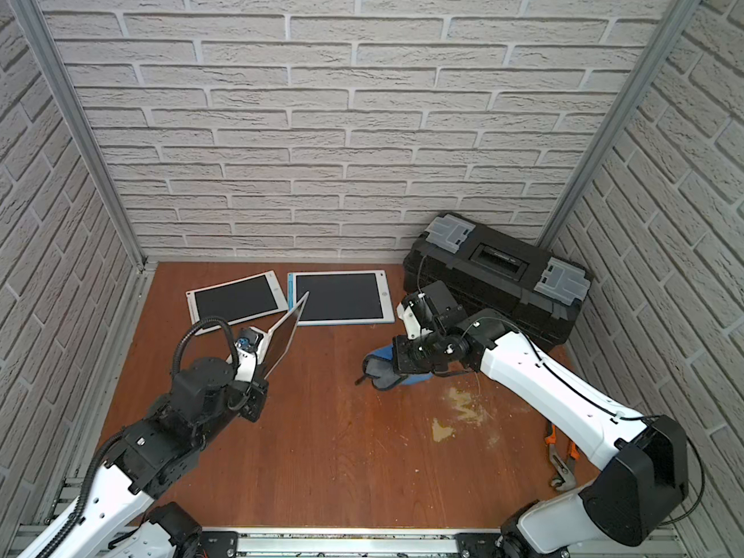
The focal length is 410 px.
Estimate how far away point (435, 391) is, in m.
0.973
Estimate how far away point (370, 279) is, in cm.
119.1
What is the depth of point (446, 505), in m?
0.815
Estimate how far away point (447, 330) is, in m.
0.593
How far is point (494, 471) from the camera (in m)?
0.858
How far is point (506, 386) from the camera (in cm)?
55.3
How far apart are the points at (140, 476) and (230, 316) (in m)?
0.639
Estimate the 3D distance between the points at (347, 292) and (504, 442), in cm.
52.9
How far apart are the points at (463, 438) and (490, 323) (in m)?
0.423
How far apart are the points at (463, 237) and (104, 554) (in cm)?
96.5
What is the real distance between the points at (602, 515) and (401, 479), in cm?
42.9
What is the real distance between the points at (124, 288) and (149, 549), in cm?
78.9
